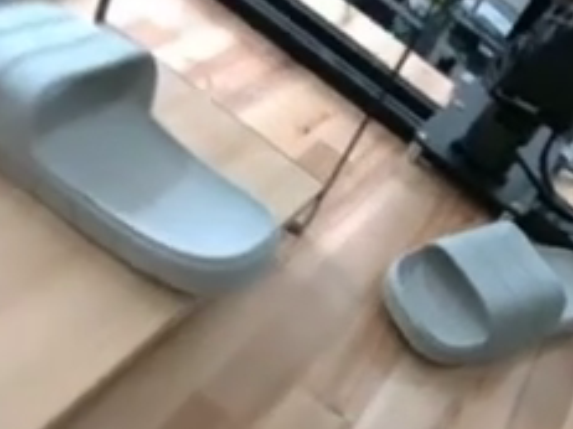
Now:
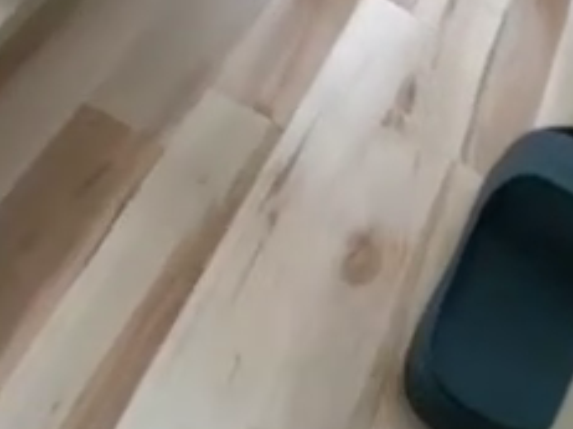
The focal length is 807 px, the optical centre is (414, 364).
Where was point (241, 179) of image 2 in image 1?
out of view
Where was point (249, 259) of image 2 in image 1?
out of view
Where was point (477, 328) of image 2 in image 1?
out of view
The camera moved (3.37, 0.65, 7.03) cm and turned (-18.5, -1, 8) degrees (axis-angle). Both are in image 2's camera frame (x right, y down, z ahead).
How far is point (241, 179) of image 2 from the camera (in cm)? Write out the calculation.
In image 1: out of view, so can't triangulate
Depth by eye ≈ 40.0 cm
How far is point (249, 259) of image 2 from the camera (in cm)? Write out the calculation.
In image 1: out of view, so can't triangulate
Depth by eye ≈ 38.1 cm
